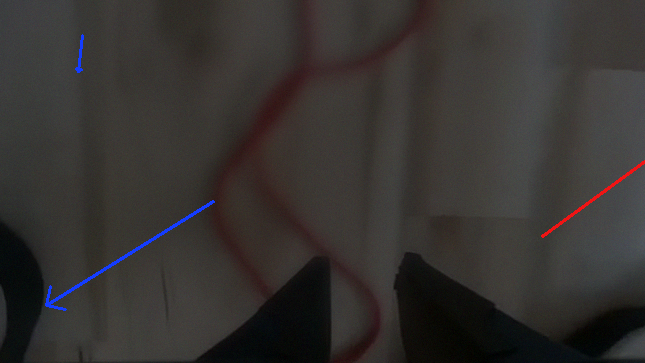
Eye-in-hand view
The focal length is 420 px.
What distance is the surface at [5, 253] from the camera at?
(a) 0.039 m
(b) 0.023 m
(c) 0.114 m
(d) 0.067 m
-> c
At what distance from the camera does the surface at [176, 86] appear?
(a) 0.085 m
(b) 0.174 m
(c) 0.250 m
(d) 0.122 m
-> d
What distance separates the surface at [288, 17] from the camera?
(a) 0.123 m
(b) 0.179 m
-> a
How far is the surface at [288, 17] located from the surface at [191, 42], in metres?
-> 0.028 m
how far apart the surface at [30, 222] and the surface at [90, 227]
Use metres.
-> 0.016 m
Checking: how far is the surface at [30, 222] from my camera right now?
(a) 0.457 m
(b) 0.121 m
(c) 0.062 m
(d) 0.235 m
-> b
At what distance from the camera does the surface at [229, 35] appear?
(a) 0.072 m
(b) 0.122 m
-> b
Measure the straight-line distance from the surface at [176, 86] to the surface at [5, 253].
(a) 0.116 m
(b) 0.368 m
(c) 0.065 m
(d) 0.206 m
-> c
